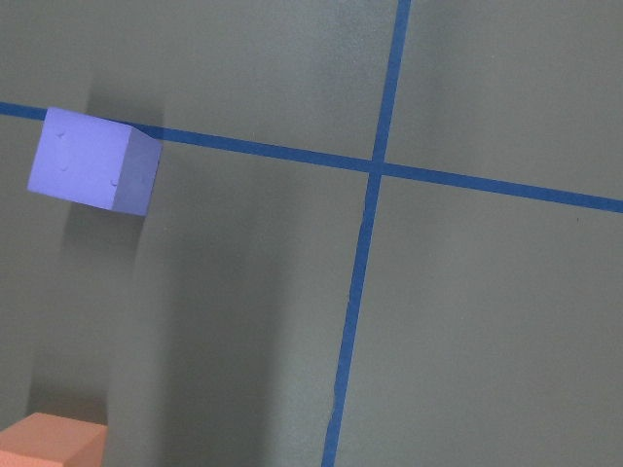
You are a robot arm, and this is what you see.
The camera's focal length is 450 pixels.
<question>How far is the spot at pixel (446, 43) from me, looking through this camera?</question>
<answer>36.8cm</answer>
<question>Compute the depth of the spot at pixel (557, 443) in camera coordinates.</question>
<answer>35.6cm</answer>
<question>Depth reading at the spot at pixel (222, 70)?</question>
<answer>36.9cm</answer>
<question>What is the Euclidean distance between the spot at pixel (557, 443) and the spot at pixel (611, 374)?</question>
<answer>7.0cm</answer>
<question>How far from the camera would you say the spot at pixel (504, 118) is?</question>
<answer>36.5cm</answer>
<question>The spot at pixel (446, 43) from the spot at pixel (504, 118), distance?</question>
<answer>7.8cm</answer>
